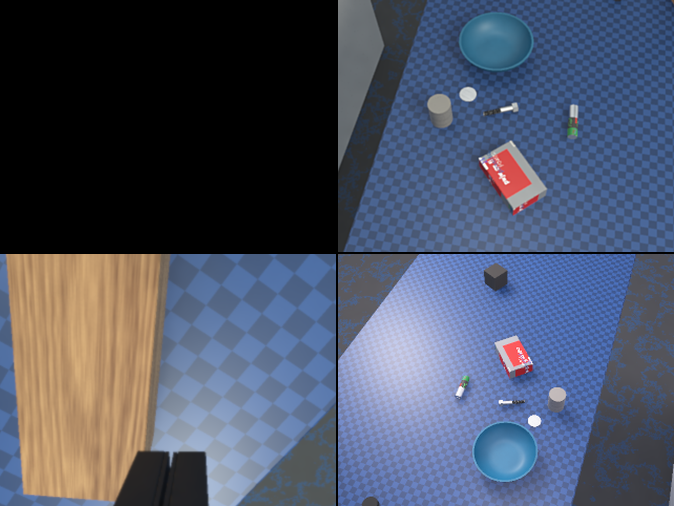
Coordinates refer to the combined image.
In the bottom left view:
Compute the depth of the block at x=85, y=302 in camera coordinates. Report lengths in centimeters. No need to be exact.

approximately 13 centimetres

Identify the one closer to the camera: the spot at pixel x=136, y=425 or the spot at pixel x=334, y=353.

the spot at pixel x=136, y=425

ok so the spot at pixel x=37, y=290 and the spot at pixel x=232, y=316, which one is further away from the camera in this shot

the spot at pixel x=232, y=316

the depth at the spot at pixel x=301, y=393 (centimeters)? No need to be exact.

approximately 18 centimetres

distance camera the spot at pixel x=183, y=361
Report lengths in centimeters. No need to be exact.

approximately 18 centimetres

